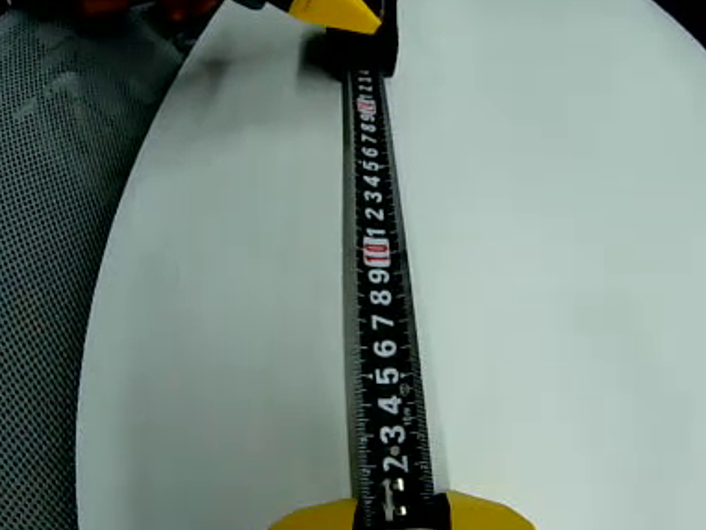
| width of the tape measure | 2.2 centimeters. |
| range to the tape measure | 11.8 centimeters. |
